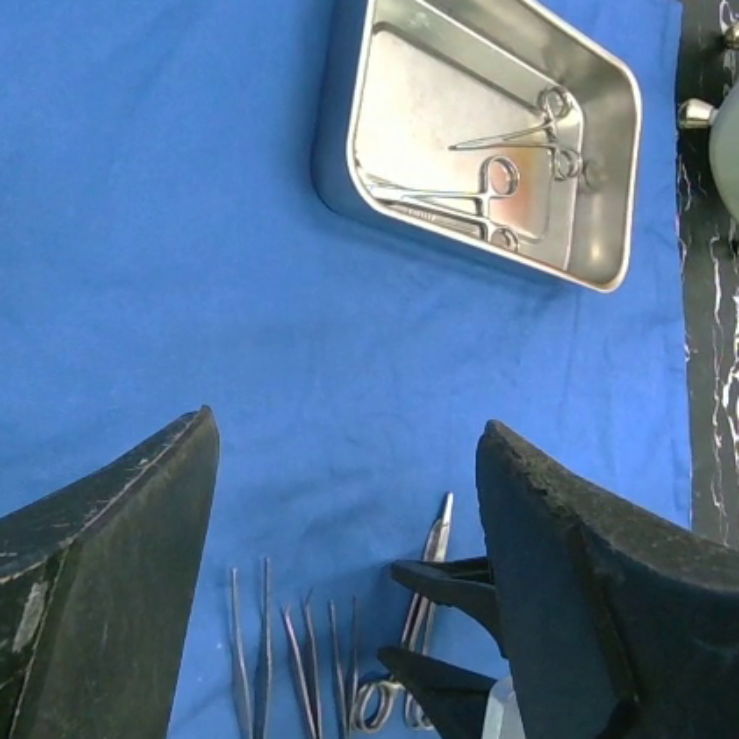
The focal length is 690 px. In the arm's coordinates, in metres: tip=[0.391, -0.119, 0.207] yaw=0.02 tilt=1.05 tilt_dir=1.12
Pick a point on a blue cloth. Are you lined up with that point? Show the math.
Blue cloth: at (72, 241)
Where the gripper would land if it went straight down: (83, 388)
Offset right in the picture ≈ -0.006 m
Offset up in the picture ≈ 0.063 m
Picture right, in the arm's axes = (cos(yaw), sin(yaw)) = (cos(0.02), sin(0.02)) = (1.000, 0.020)
Picture up, in the arm's axes = (-sin(yaw), cos(yaw)) = (-0.020, 1.000)
Move = offset right × picture right + offset up × picture up = -0.006 × (1.000, 0.020) + 0.063 × (-0.020, 1.000) = (-0.007, 0.063) m
Goal = tip + move = (0.391, -0.119) + (-0.007, 0.063) = (0.384, -0.056) m
Length of the move = √((-0.007)² + 0.063²) = 0.063 m
Lined up (within 0.02 m)? 0.063 ≥ 0.02, so no
